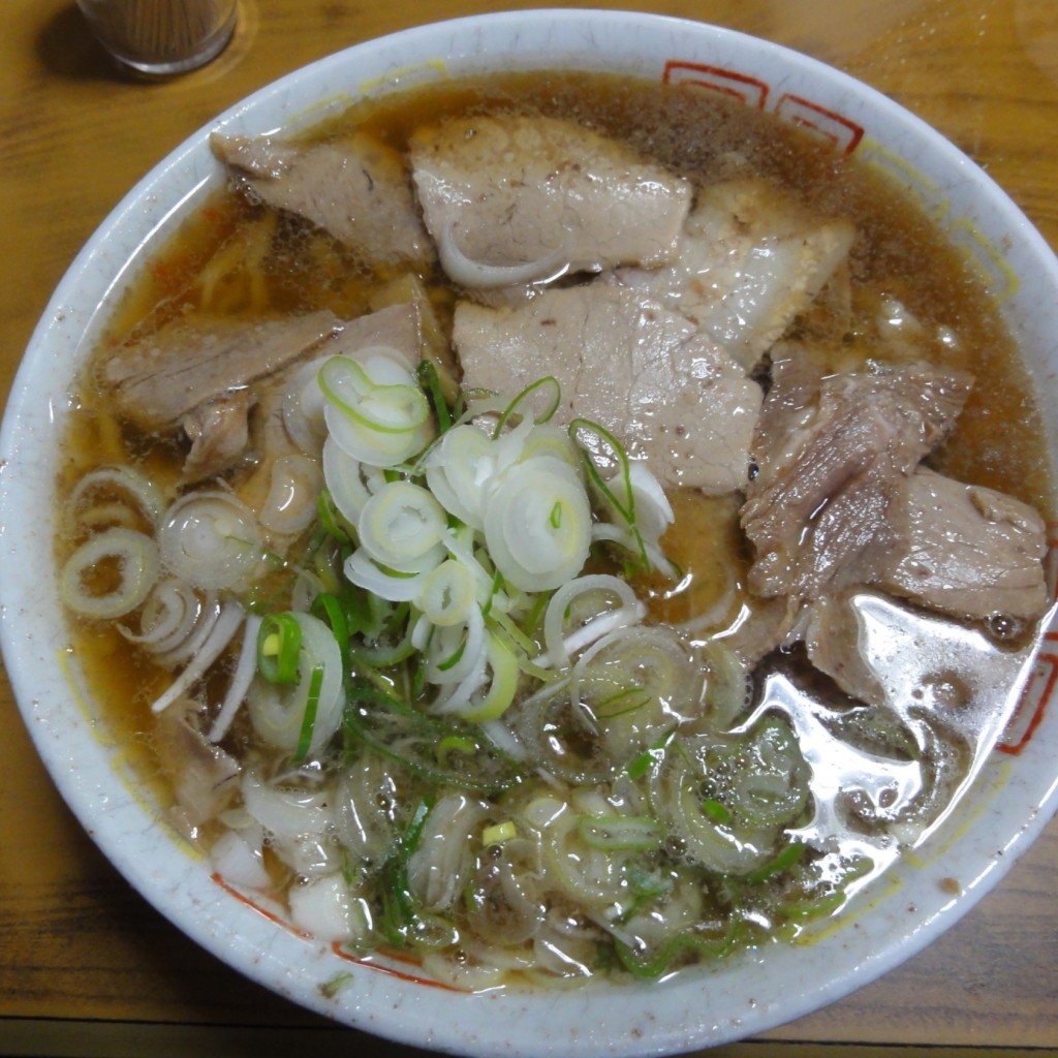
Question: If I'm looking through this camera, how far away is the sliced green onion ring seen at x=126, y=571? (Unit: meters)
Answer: 0.221

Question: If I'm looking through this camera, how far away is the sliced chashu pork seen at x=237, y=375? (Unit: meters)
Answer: 0.224

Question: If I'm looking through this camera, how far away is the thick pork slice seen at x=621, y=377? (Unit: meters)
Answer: 0.226

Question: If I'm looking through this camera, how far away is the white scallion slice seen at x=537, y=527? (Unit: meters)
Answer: 0.200

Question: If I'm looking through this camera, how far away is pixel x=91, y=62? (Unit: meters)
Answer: 0.263

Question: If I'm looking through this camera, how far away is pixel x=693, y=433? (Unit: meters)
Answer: 0.223

